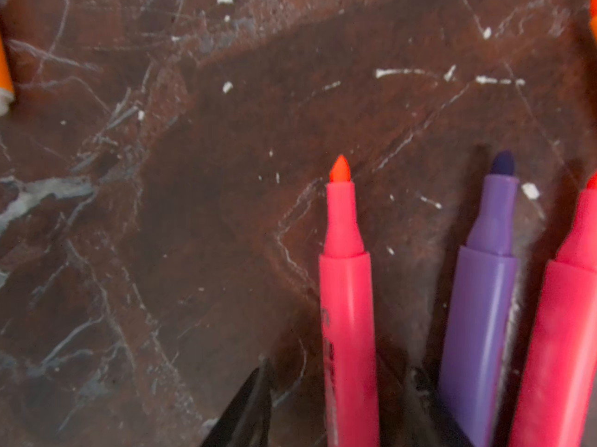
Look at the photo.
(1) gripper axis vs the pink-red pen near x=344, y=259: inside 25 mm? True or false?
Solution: false
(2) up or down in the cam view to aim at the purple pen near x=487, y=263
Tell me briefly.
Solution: Should be up.
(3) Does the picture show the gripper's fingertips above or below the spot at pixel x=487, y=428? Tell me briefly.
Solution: In the picture, the gripper's fingertips are above the spot at pixel x=487, y=428.
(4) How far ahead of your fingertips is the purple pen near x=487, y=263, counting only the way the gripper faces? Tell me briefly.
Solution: That'd be 5 mm.
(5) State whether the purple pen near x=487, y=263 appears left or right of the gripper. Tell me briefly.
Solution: Right, judging by the image.
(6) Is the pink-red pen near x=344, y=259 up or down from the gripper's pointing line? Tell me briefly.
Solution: You'd move up.
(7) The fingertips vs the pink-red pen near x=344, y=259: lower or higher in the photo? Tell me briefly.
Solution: In the photo, the fingertips appear lower than the pink-red pen near x=344, y=259.
